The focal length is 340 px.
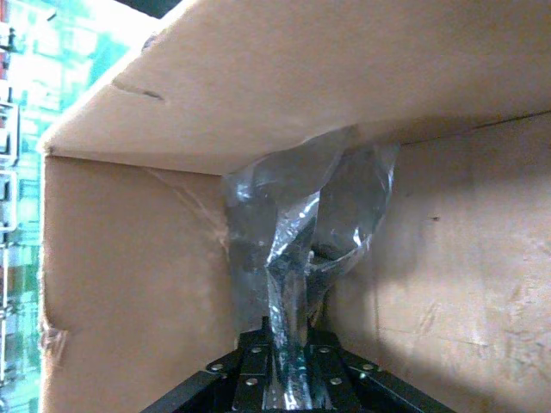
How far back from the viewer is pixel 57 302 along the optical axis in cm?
19.2

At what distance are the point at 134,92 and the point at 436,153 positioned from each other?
16.0 centimetres

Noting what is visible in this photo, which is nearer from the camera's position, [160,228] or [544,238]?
[544,238]

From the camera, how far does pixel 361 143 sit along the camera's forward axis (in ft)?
0.66

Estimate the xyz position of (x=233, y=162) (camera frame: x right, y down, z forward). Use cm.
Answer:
(-2.7, -3.0, 23.6)

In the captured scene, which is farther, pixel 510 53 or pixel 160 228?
pixel 160 228

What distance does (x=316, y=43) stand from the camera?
0.10 m

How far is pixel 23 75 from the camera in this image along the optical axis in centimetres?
397.6

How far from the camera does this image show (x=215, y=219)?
27.7 cm

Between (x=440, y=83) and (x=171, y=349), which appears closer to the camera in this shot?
(x=440, y=83)

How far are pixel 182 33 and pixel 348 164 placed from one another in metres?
0.14

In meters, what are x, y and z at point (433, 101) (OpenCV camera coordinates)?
(0.068, -0.044, 0.142)

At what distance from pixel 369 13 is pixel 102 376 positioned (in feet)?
0.77

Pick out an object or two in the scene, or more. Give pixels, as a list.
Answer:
- crinkly grey packaging bag (301, 219)

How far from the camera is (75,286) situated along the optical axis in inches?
7.82

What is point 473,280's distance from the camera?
178 mm

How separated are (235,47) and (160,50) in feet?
0.07

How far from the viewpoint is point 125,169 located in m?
0.23
